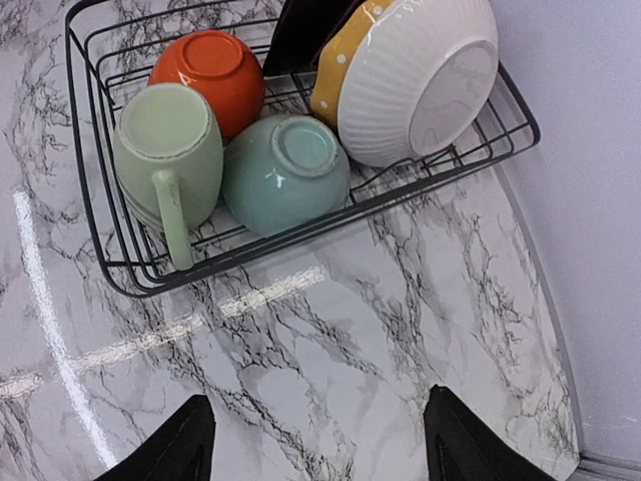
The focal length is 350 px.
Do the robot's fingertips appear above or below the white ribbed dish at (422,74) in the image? below
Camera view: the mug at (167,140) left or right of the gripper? left
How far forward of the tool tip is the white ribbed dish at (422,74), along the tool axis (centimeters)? 18.5 centimeters
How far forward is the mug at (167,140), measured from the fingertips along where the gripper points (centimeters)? 12.2 centimeters
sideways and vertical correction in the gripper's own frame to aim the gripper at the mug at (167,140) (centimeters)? left 8.4 centimeters and up 5.7 centimeters
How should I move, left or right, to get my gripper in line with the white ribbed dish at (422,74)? right
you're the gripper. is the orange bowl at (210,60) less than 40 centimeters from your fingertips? yes
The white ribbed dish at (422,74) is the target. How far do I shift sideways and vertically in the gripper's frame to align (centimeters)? right 7.5 centimeters and up 9.4 centimeters
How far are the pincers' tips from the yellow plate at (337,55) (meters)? 0.227 meters
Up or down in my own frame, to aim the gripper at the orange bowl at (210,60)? up
